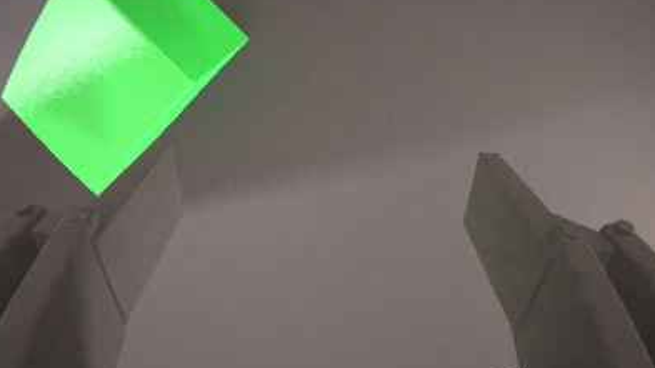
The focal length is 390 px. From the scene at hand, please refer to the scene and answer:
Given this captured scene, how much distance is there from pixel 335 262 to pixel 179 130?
0.121 metres

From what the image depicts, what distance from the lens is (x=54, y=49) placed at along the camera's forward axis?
0.333 feet

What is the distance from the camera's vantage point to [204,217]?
22.8 centimetres

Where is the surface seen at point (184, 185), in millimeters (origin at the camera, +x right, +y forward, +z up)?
(-82, 217, -2)

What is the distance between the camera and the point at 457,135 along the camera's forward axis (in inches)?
7.75

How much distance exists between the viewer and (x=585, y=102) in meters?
0.184

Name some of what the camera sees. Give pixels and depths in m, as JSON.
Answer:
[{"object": "block", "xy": [117, 62], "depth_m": 0.104}]

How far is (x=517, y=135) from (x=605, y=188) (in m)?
0.085

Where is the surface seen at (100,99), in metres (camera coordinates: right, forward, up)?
(-0.073, 0.110, 0.026)

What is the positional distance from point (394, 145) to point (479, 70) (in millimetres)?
58

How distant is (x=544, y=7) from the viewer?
160 mm

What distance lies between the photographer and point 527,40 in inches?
6.67

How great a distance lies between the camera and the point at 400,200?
218 mm

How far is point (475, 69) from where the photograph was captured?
178 mm
